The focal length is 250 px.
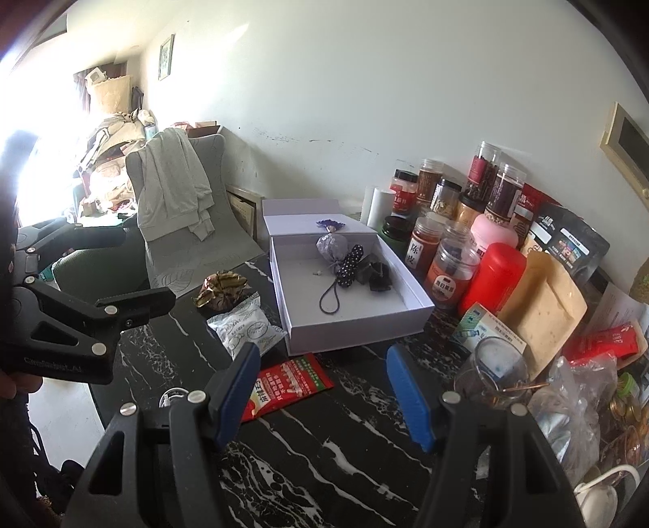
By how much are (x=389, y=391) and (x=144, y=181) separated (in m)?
0.99

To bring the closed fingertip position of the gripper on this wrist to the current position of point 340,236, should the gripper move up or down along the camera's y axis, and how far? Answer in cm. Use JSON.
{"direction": "up", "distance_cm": 12.3}

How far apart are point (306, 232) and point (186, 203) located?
0.66 metres

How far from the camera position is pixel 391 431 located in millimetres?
257

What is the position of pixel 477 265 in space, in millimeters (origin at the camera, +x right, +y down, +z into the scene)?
(273, -25, 381)

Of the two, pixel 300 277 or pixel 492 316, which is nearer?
pixel 492 316

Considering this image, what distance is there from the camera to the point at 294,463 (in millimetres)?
217

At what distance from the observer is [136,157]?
0.64m

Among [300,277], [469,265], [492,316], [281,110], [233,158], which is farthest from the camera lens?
[233,158]

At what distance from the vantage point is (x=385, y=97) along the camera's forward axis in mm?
524

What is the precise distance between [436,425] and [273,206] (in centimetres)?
67.5

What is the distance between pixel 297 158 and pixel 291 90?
26.4 cm

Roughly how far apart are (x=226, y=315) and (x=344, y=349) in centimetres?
18.4

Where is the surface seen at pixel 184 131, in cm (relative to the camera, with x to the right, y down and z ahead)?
(-58.3, -62.2, 78.4)

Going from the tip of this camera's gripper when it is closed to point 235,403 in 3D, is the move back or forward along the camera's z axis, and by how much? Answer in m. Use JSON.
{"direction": "back", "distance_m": 0.049}

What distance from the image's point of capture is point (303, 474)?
0.681 feet

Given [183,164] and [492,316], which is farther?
[183,164]

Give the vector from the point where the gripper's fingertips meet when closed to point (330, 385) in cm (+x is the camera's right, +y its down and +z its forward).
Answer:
(0.8, 9.8, 17.0)

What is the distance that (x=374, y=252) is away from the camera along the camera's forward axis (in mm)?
534

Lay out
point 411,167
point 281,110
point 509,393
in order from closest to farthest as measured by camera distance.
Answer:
point 509,393, point 411,167, point 281,110

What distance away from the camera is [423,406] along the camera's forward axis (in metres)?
0.07

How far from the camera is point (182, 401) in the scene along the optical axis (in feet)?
0.22

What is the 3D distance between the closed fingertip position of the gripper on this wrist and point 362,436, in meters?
0.20

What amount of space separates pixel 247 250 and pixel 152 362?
0.77 meters

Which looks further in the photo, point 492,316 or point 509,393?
point 492,316

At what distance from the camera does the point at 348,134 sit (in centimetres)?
65.0

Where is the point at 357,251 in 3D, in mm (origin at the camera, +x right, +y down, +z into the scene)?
(66, -56, 478)
